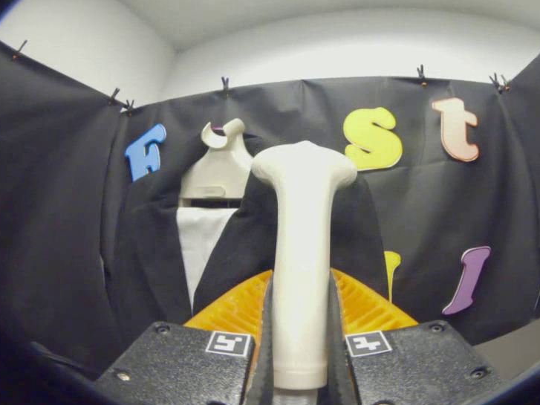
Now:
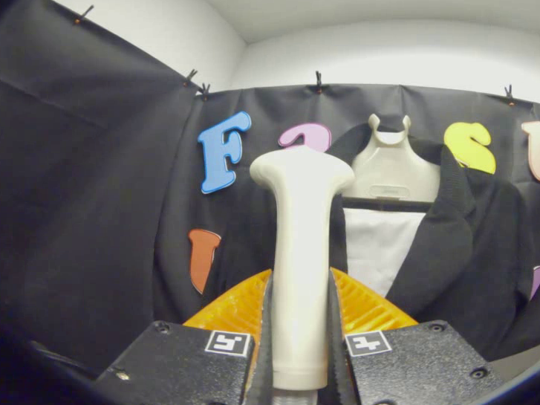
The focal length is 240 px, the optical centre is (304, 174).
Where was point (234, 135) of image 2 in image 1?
[153, 147]
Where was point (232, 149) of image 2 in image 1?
[152, 161]
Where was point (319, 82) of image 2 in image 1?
[225, 87]
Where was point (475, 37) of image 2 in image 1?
[400, 22]
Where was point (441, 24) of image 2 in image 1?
[365, 13]
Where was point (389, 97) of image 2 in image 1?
[289, 93]
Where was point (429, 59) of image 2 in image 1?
[347, 50]
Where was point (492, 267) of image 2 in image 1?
hidden
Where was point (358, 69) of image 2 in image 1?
[275, 67]
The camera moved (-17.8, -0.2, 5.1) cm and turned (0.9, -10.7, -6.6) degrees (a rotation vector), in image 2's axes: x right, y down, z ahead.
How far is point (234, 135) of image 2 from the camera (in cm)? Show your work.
Same point in image 1: (153, 147)
Lens distortion: too large to triangulate
Depth by eye ≈ 89.7 cm
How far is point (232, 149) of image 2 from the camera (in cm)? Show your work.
Same point in image 1: (152, 161)
Lens distortion: too large to triangulate
Depth by eye ≈ 86.8 cm
